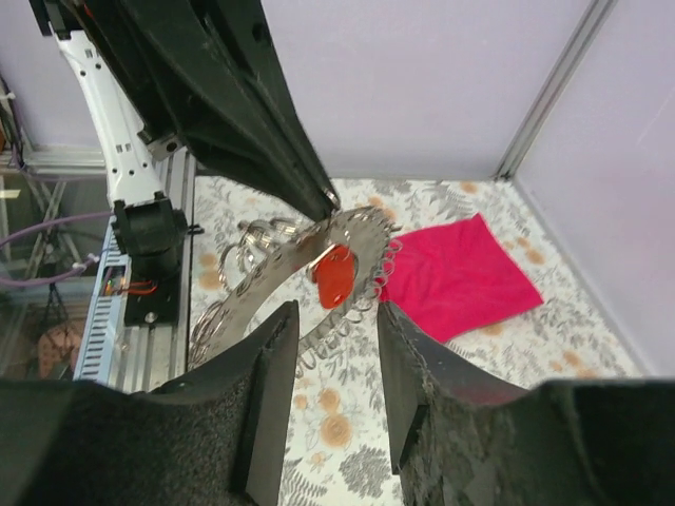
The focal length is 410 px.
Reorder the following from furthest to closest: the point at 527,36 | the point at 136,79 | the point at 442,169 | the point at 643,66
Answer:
the point at 442,169 → the point at 527,36 → the point at 643,66 → the point at 136,79

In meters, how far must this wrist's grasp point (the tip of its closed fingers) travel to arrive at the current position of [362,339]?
0.478

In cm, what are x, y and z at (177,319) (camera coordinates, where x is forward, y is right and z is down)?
(57.5, -22.8, 8.7)

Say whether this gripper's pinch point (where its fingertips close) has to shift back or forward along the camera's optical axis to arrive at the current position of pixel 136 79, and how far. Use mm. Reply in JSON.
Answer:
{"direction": "forward", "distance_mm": 22}

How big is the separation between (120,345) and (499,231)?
703 mm

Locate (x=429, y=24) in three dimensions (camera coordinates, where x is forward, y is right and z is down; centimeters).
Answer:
(72.5, 15.7, -41.3)

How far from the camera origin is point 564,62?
810 mm

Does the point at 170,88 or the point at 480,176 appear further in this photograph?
the point at 480,176

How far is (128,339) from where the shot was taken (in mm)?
548

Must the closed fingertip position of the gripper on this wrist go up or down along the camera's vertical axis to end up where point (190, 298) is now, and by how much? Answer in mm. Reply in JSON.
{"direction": "down", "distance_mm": 42}

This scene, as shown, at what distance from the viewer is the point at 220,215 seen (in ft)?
2.394

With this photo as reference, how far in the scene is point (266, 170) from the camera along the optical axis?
19.3cm

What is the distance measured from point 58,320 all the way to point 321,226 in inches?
27.76

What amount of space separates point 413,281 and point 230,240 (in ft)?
1.023

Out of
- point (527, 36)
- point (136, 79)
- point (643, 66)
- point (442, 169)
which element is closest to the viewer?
point (136, 79)

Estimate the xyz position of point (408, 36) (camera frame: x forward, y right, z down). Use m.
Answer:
(0.733, 0.121, -0.396)

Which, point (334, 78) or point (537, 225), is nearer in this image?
point (334, 78)

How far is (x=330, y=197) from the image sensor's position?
188mm

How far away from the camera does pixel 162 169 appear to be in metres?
0.779

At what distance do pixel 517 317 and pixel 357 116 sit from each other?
0.494 meters

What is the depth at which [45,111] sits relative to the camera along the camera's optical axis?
71.6 centimetres

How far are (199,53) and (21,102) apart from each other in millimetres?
755

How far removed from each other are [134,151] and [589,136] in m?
0.793

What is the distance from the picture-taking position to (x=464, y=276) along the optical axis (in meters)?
0.714

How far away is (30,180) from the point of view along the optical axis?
0.718 meters

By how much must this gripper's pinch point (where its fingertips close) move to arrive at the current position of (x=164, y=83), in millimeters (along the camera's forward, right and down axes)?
(23, -74, -92)

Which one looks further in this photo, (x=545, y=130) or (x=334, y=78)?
(x=545, y=130)
